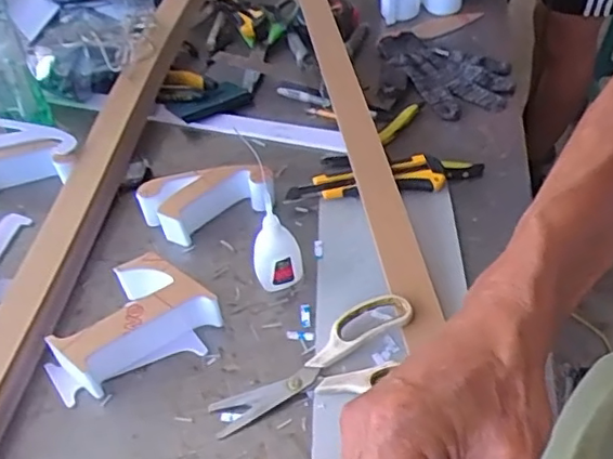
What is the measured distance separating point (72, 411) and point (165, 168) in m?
0.31

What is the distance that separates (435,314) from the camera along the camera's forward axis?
1.829 feet

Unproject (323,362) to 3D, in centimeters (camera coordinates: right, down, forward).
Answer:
(1.4, 11.1, 53.3)

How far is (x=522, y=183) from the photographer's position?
0.69 meters

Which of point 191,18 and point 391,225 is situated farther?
point 191,18

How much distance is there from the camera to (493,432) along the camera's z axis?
24.4 centimetres

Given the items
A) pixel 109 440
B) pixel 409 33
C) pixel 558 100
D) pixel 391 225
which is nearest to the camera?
pixel 109 440

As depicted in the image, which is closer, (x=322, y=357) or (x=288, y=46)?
(x=322, y=357)

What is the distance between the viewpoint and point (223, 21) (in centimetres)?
93.9

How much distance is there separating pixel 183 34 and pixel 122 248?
0.38m

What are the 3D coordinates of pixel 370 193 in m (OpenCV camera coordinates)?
(0.066, -0.037, 0.661)

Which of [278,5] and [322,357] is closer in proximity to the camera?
[322,357]

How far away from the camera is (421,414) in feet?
0.78

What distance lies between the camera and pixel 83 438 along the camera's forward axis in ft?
1.70

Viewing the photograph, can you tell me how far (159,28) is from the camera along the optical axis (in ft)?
2.80

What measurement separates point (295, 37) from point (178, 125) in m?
0.22

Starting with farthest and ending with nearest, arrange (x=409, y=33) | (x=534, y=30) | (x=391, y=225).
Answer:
1. (x=534, y=30)
2. (x=409, y=33)
3. (x=391, y=225)

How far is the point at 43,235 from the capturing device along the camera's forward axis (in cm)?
63.7

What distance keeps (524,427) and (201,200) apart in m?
0.46

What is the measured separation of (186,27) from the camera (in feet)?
2.93

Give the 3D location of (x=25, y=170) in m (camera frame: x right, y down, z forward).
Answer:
(-0.318, -0.067, 0.724)

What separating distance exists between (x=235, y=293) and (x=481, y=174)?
0.30m

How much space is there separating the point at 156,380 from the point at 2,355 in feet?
0.48
